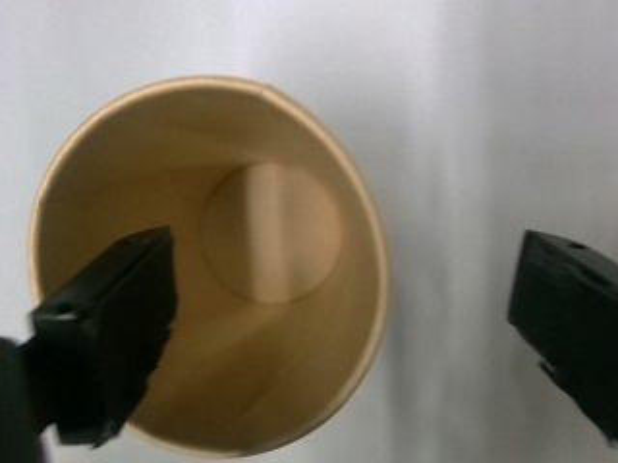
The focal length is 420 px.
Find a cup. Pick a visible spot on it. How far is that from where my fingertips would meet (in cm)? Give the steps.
Where the fingertips would meet: pixel (333, 255), depth ≈ 11.2 cm
Cup: pixel (211, 261), depth ≈ 16.1 cm
Forward = object depth - fingertip depth = 16.1 - 11.2 = 4.9 cm
Right of the fingertips ≈ -4.3 cm
Down from the fingertips ≈ 0.5 cm
Straight-line distance = sqrt(forward^2 + right^2 + down^2) = sqrt(4.9^2 + (-4.3)^2 + 0.5^2) = 6.5 cm
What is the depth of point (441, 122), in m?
0.15
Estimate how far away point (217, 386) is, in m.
0.11
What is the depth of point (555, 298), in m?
0.08
